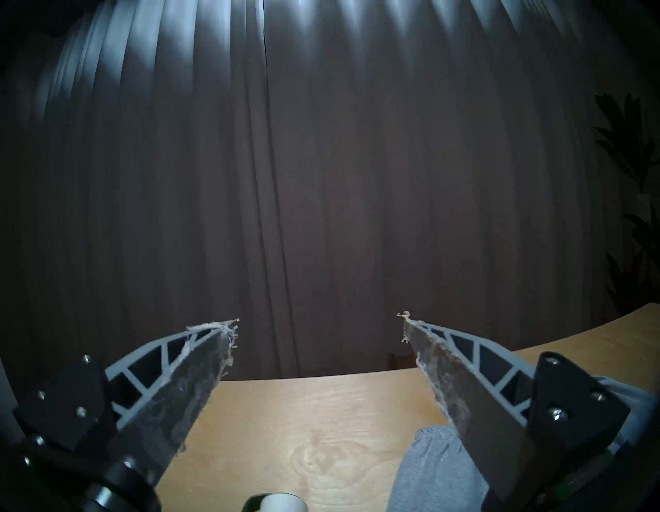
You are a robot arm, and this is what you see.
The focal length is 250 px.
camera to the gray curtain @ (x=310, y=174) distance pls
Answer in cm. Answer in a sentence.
The gray curtain @ (x=310, y=174) sits 105.2 cm from the camera.
